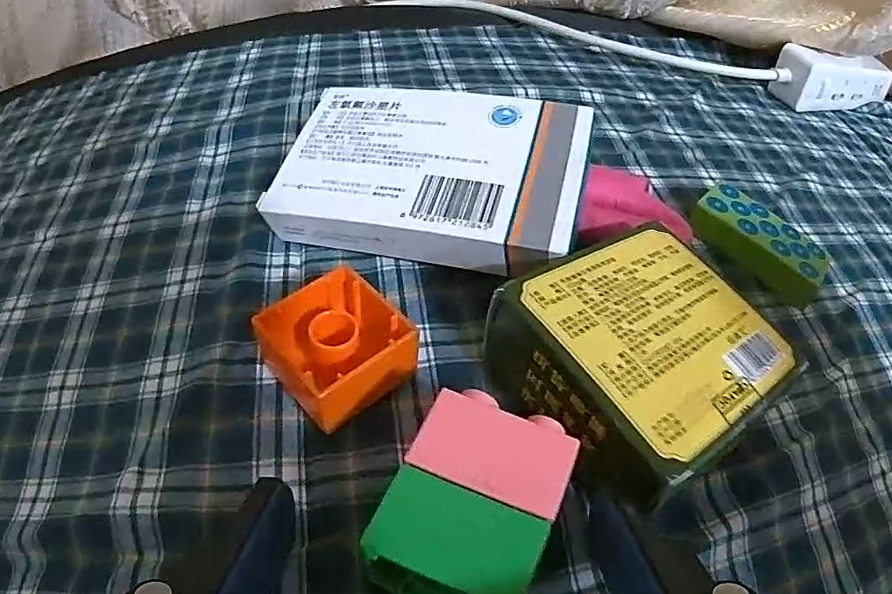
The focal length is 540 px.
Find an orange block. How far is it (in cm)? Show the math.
Position in the image: (338, 354)
Endpoints: (300, 288), (378, 401)
Apparent size = sqrt((378 - 300)^2 + (401 - 288)^2) = 137 px
True size ≈ 3.6 cm
Depth = focal length * true size / apparent size = 540 * 3.6 / 137 = 14.2 cm
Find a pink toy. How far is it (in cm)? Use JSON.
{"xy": [618, 193], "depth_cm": 18.0}
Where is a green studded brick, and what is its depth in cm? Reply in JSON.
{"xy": [758, 240], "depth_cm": 18.0}
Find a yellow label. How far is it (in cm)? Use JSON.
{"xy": [648, 354], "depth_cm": 12.2}
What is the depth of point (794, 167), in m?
0.247
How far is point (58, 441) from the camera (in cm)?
13.1
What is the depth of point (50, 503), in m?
0.118
